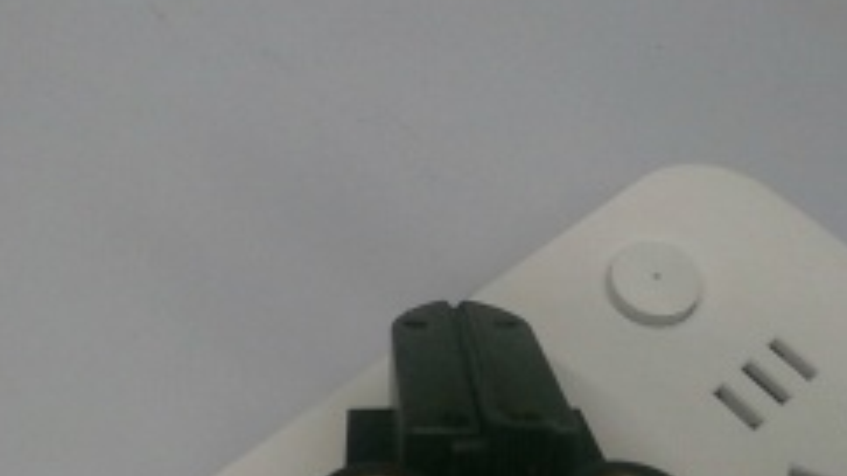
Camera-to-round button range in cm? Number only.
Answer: 11.7
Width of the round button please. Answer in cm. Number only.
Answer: 1.5
